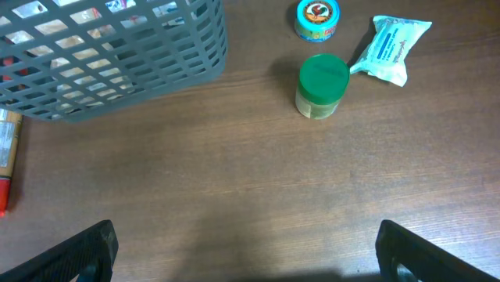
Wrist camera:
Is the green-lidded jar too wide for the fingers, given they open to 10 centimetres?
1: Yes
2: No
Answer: 2
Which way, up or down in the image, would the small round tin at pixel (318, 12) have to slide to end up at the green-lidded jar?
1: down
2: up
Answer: 1
